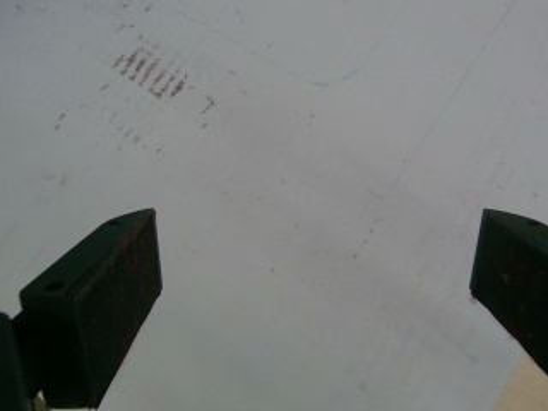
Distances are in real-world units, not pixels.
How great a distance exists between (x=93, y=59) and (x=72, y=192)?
0.12 m

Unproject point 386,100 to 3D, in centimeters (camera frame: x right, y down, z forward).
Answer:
(7.9, -7.4, 25.9)

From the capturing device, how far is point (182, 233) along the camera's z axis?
0.25 meters

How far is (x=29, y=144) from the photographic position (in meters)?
0.29

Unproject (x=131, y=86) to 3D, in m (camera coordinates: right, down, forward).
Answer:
(-0.113, -0.094, 0.295)

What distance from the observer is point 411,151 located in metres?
0.25

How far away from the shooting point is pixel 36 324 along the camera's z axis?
6.3 cm

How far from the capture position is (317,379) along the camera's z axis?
0.709 feet

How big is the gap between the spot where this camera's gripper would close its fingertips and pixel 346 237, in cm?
13.0

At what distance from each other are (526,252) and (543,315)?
13 millimetres

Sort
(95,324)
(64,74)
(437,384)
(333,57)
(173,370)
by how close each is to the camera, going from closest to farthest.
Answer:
(95,324)
(437,384)
(173,370)
(333,57)
(64,74)

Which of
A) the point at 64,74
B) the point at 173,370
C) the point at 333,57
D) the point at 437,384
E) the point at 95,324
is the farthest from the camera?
the point at 64,74

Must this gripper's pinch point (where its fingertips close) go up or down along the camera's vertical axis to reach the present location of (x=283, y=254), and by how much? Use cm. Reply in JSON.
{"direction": "down", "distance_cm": 2.5}

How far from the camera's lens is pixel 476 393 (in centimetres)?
20.3

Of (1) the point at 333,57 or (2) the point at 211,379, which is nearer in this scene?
(2) the point at 211,379

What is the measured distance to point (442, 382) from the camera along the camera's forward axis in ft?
0.68

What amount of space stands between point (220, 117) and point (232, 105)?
13 mm

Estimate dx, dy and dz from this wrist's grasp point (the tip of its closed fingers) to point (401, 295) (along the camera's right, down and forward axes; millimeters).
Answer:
(66, 48, 110)

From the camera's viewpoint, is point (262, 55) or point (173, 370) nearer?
point (173, 370)

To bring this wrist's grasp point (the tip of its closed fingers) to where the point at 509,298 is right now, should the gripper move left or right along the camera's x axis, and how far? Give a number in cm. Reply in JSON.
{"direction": "right", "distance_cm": 4.4}

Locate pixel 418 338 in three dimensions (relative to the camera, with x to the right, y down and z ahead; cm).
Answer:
(8.4, 7.7, 21.4)

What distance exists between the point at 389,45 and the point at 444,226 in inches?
5.48

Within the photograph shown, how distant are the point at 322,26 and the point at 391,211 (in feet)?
0.51

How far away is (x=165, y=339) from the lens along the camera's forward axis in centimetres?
23.5

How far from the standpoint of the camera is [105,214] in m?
0.27

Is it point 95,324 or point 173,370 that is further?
point 173,370

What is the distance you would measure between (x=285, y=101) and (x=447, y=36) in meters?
0.13
